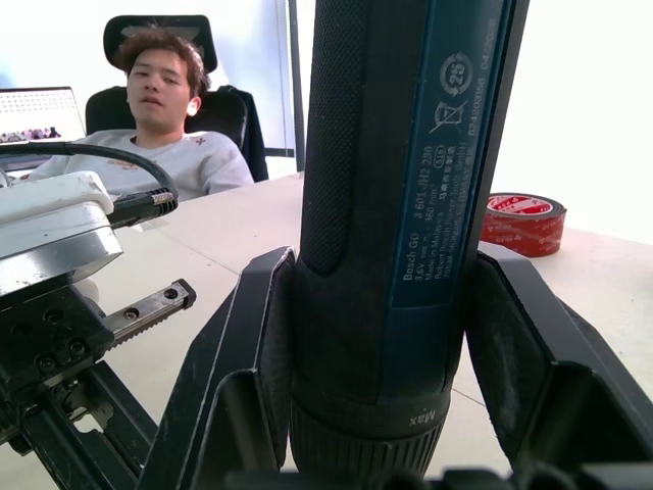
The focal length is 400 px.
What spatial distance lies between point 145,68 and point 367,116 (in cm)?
110.2

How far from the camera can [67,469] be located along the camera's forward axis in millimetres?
122

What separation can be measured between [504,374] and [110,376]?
136 millimetres

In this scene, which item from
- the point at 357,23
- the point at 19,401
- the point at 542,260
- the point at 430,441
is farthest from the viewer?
the point at 542,260

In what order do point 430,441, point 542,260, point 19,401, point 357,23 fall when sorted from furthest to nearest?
point 542,260
point 19,401
point 430,441
point 357,23

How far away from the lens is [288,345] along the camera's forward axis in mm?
79

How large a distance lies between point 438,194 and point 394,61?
0.071 feet

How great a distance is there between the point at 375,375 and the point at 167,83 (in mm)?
1093

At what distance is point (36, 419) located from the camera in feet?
0.414

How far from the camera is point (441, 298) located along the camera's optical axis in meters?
0.074

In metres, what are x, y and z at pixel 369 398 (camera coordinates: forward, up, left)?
(0.079, -0.031, -0.008)

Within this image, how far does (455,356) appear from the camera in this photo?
0.271 ft

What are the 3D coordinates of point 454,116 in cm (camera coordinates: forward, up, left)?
(6.2, 1.9, -2.0)

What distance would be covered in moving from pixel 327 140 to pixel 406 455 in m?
0.067

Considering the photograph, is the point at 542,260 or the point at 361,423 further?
the point at 542,260

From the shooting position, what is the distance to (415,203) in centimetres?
6.5

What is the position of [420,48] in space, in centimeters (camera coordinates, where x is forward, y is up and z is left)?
(5.9, 2.8, -1.4)

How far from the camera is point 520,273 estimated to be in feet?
0.230

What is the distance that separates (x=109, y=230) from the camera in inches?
4.37

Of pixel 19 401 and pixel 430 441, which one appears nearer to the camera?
pixel 430 441

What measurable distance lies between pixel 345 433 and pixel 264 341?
3.4cm

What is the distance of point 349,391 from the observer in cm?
8.0

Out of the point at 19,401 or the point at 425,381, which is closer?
the point at 425,381
